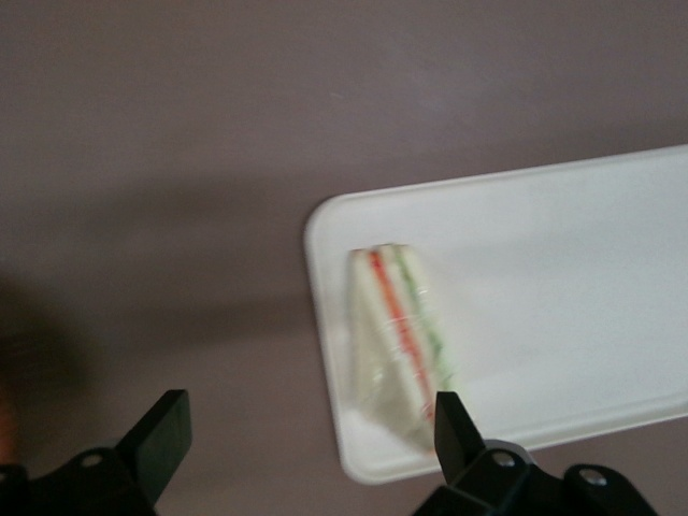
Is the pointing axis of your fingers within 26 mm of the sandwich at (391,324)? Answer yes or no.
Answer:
No.
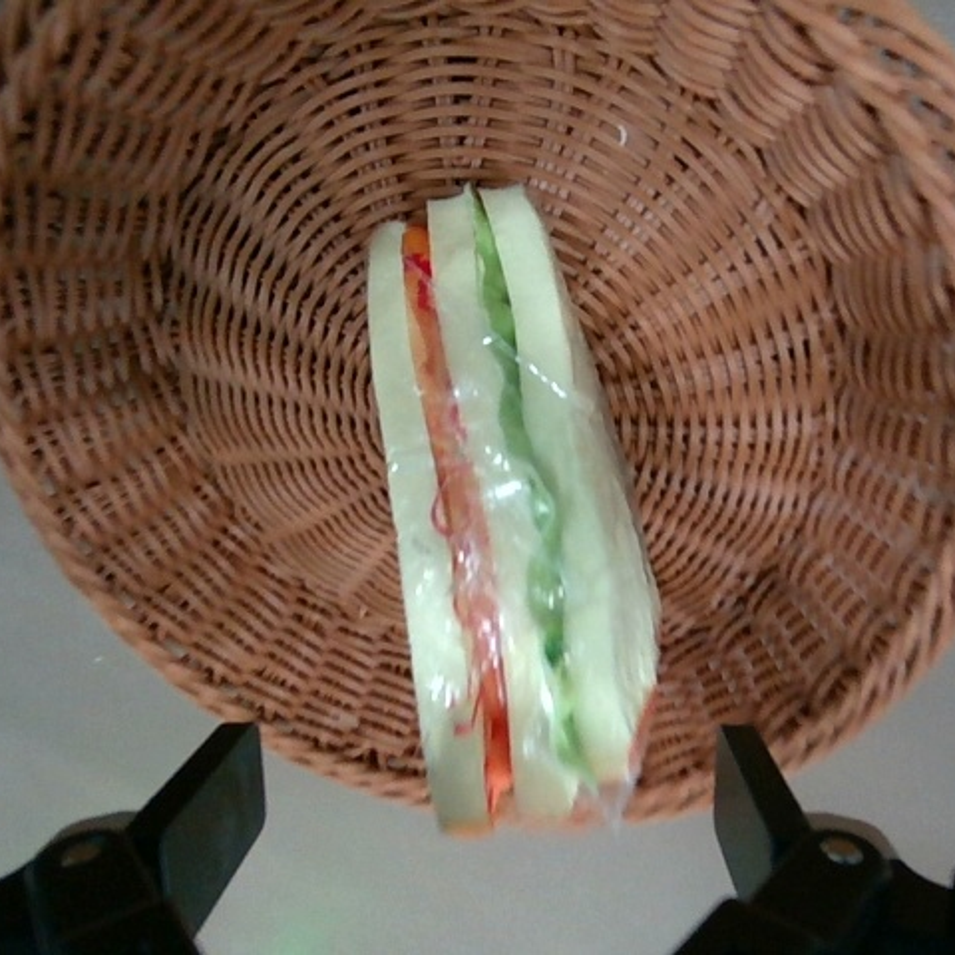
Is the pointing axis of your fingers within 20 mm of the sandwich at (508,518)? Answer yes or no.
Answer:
No.
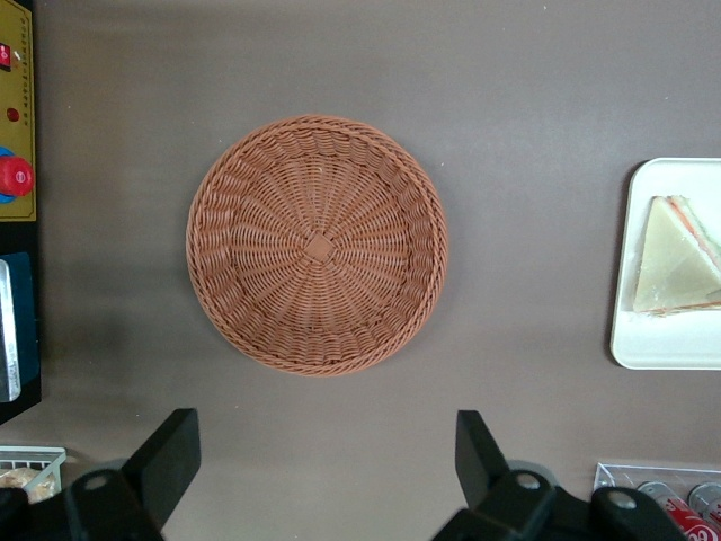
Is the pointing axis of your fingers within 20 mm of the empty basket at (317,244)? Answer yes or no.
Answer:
No.
